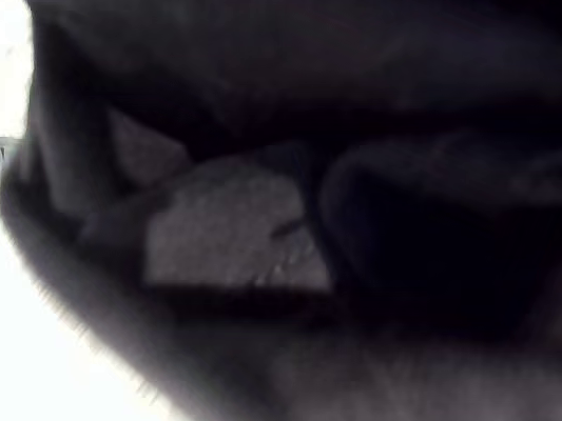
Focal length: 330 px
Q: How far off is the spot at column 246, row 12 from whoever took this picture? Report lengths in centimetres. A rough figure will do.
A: Its depth is about 7 centimetres.
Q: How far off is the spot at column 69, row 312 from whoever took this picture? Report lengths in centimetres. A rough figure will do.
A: Its depth is about 6 centimetres.
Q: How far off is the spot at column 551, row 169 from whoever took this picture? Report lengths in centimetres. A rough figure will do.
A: Its depth is about 6 centimetres.
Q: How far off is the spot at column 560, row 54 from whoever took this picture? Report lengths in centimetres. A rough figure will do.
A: Its depth is about 7 centimetres.
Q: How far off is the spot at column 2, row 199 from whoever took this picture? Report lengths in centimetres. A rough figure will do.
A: Its depth is about 7 centimetres.
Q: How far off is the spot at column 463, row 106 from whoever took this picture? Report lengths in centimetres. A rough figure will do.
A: Its depth is about 6 centimetres.
